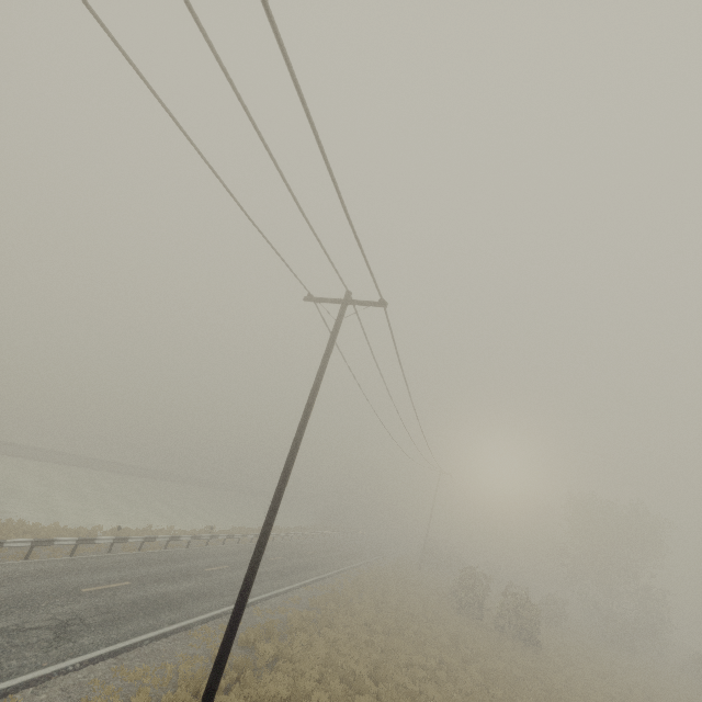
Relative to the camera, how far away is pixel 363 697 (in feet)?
38.8

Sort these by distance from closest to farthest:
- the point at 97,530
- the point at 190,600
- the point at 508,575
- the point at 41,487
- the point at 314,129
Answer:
the point at 314,129, the point at 190,600, the point at 97,530, the point at 41,487, the point at 508,575

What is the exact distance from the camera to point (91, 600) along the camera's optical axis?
1296cm

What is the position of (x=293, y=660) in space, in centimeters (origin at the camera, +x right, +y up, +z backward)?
(-221, -1190, -1348)

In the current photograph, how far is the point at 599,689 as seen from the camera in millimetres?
20422

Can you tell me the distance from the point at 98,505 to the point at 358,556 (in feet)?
85.5

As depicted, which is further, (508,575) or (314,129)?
(508,575)

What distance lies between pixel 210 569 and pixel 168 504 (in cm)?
2557

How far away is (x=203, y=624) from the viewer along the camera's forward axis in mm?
14227

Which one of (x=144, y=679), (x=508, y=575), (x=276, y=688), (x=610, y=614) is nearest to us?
(x=144, y=679)

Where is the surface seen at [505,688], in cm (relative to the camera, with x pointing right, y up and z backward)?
(719, -1574, -1638)

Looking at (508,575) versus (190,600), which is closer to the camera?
(190,600)

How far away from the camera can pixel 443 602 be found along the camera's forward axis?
28812 millimetres

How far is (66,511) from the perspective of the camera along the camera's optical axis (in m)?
25.7

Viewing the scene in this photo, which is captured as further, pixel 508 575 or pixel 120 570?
pixel 508 575

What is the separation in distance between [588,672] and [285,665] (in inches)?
868

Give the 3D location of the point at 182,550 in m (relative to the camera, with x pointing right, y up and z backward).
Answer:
(-10.82, -12.79, -22.55)
